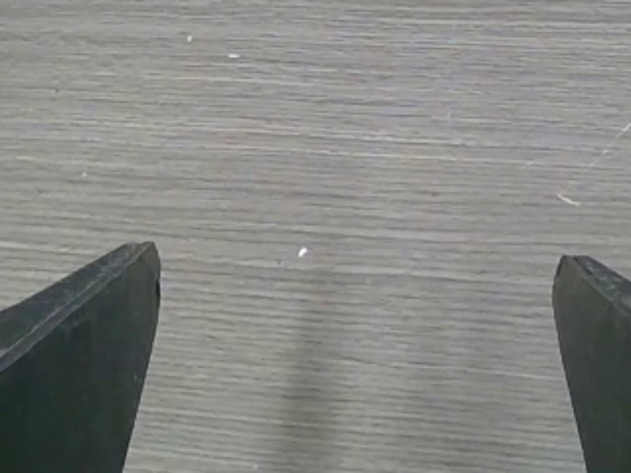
Q1. please estimate depth for point <287, 369>
Measure in millimetres.
A1. 263 mm.

Q2. 180 mm — is point <182, 278> closer than that to the camera?
A2. No.

Q3. What's the 3D distance point <281, 226> to point <182, 278>, in millimetres?
A3. 39 mm.

Q4. So how far away from us is point <281, 226> in this picture, in millimetres?
A4. 282 mm.

